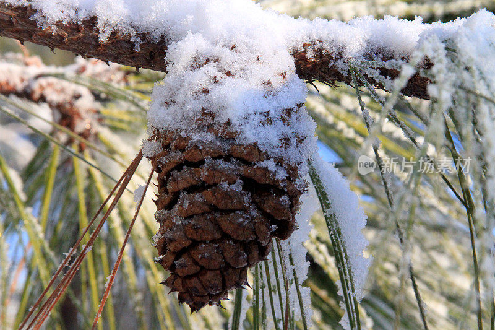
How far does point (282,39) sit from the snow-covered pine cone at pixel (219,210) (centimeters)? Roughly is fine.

9 cm

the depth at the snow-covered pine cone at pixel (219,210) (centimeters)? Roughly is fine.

24 cm

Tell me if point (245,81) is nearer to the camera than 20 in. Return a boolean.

true

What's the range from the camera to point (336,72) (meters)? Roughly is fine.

0.27 m

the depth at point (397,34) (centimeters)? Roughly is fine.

26 cm

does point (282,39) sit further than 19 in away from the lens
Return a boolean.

false

